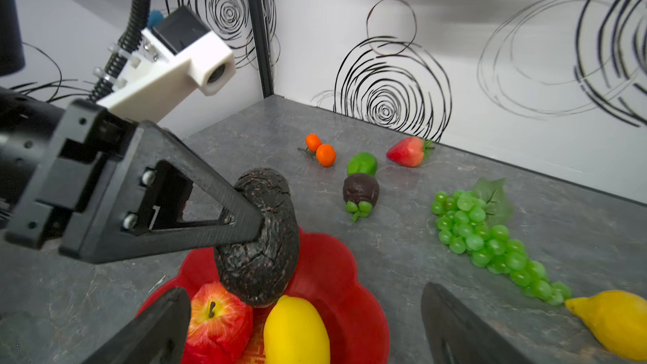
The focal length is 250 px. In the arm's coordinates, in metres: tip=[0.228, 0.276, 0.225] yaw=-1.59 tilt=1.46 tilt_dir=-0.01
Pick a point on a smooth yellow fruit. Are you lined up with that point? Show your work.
Smooth yellow fruit: at (296, 340)
Going straight down, the gripper lands: below the image
Gap right in the image ≈ -0.018 m
Gap up in the image ≈ 0.049 m
Image right, in the arm's axes = (cos(yaw), sin(yaw)) = (cos(-1.59), sin(-1.59)) = (-0.019, -1.000)
Image up, in the arm's axes = (-sin(yaw), cos(yaw)) = (1.000, -0.019)
Move = gap right × image right + gap up × image up = -0.018 × (-0.019, -1.000) + 0.049 × (1.000, -0.019) = (0.049, 0.017) m
Target = tip + move = (0.228, 0.276) + (0.049, 0.017) = (0.277, 0.293) m
Length of the move = √(0.049² + 0.017²) = 0.052 m
Lined up (within 0.02 m)? 0.052 ≥ 0.02, so no
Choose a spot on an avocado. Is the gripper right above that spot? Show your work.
Avocado: at (257, 265)
Going straight down, the gripper lands: below the image
Gap right in the image ≈ -0.028 m
Gap up in the image ≈ 0.035 m
Image right, in the arm's axes = (cos(yaw), sin(yaw)) = (cos(-1.59), sin(-1.59)) = (-0.019, -1.000)
Image up, in the arm's axes = (-sin(yaw), cos(yaw)) = (1.000, -0.019)
Move = gap right × image right + gap up × image up = -0.028 × (-0.019, -1.000) + 0.035 × (1.000, -0.019) = (0.036, 0.027) m
Target = tip + move = (0.228, 0.276) + (0.036, 0.027) = (0.264, 0.303) m
Length of the move = √(0.036² + 0.027²) = 0.045 m
Lined up (within 0.02 m)? 0.045 ≥ 0.02, so no
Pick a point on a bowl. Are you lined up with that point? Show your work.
Bowl: at (325, 280)
Going straight down, the gripper lands: below the image
Gap right in the image ≈ 0.014 m
Gap up in the image ≈ 0.123 m
Image right, in the arm's axes = (cos(yaw), sin(yaw)) = (cos(-1.59), sin(-1.59)) = (-0.019, -1.000)
Image up, in the arm's axes = (-sin(yaw), cos(yaw)) = (1.000, -0.019)
Move = gap right × image right + gap up × image up = 0.014 × (-0.019, -1.000) + 0.123 × (1.000, -0.019) = (0.123, -0.016) m
Target = tip + move = (0.228, 0.276) + (0.123, -0.016) = (0.351, 0.260) m
Length of the move = √(0.123² + (-0.016)²) = 0.124 m
Lined up (within 0.02 m)? 0.124 ≥ 0.02, so no
